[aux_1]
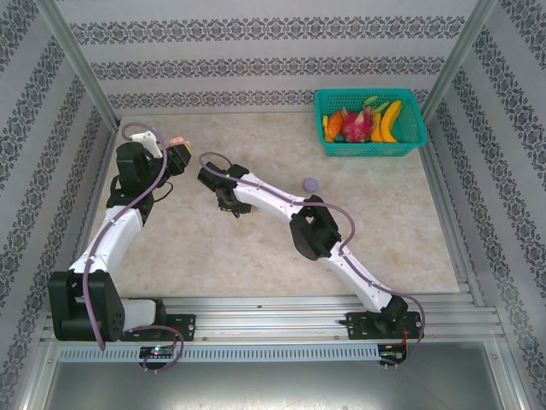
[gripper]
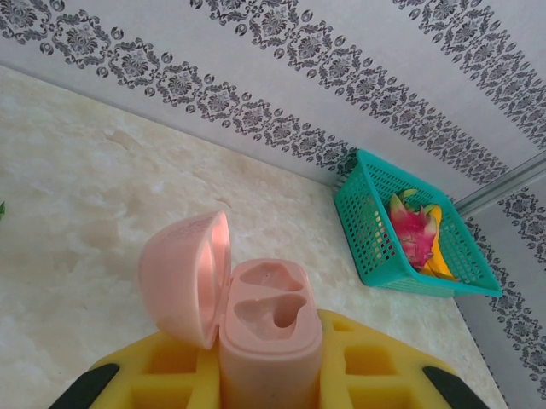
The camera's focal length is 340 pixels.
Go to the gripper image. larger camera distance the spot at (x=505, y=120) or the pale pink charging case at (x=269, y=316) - The spot at (x=505, y=120)
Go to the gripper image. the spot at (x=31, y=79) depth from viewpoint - 39.5 centimeters
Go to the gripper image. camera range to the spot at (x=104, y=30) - 37.4 centimeters
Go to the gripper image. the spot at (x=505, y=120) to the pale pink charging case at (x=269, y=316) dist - 73.8 centimeters
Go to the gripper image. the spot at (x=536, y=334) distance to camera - 69.5 centimeters
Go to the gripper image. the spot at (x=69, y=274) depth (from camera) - 30.4 centimeters
